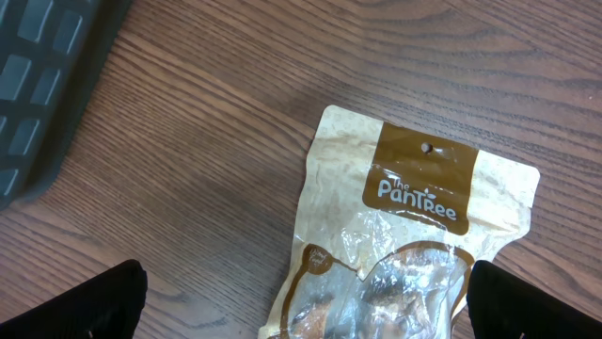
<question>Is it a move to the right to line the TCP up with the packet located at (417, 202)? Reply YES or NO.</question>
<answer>YES.</answer>
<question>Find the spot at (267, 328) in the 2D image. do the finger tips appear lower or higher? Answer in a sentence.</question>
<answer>In the 2D image, the finger tips appear higher than the spot at (267, 328).</answer>
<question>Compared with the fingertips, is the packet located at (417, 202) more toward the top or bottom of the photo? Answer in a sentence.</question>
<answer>The packet located at (417, 202) is closer to the top edge than the fingertips.</answer>
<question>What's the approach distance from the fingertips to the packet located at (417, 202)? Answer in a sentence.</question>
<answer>The fingertips would draw even with the packet located at (417, 202) after a forward move of 9.8 centimetres.</answer>
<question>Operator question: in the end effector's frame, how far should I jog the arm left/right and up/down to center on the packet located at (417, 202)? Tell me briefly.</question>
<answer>Move the gripper 7.5 centimetres right and 3.4 centimetres down.</answer>
